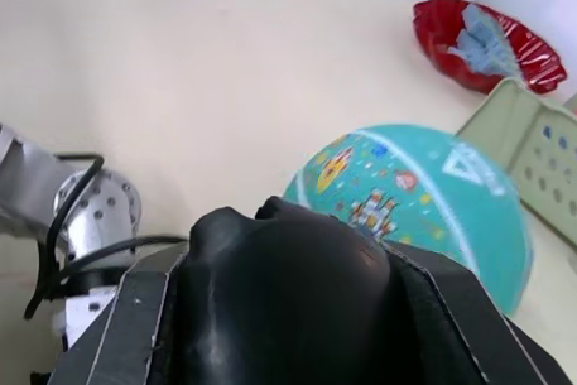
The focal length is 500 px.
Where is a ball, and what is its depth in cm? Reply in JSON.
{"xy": [407, 183], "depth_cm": 27.6}
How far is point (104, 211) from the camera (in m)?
0.316
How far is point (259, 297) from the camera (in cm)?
7.1
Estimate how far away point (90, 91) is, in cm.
52.1
